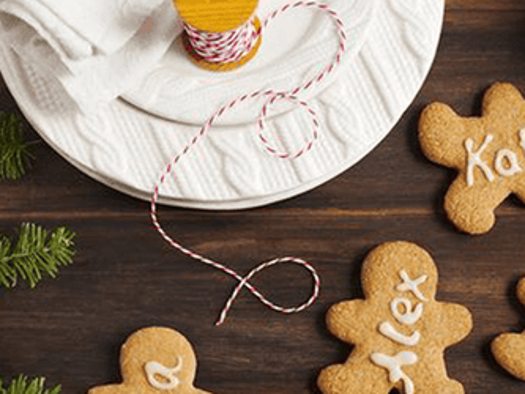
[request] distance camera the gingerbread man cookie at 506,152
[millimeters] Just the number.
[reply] 782
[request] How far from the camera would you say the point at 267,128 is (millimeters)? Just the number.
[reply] 759
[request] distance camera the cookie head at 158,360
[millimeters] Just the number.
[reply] 756
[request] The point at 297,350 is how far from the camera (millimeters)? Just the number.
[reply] 768
